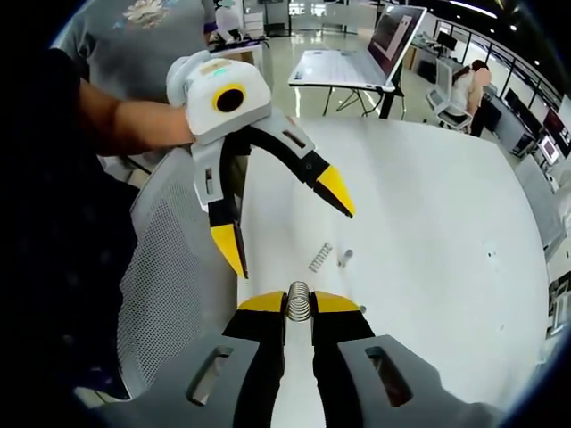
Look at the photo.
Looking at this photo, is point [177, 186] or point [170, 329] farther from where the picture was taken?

Point [177, 186].

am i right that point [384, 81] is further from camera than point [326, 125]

No.

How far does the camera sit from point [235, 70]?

4.2 inches.

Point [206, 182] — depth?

6.1 inches.

